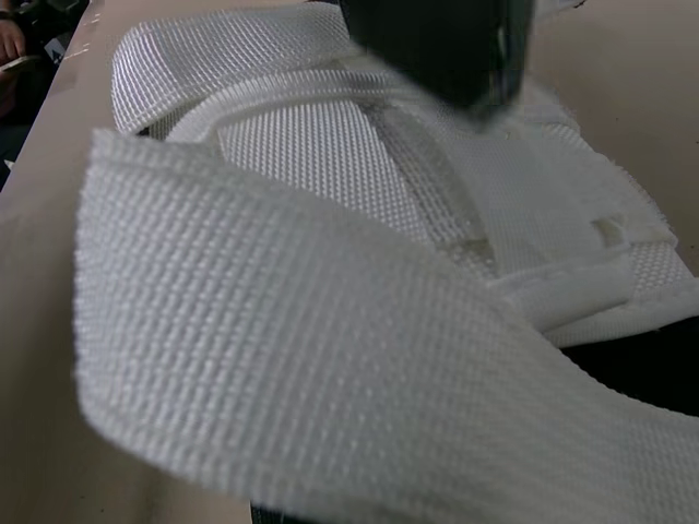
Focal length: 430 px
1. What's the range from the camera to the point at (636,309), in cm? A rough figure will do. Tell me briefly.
8 cm or so.
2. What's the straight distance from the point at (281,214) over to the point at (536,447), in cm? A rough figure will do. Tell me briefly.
I get 5 cm.
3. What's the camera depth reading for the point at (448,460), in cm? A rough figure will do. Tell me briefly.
Looks like 6 cm.
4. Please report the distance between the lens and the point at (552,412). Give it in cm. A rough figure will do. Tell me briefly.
Looks like 7 cm.
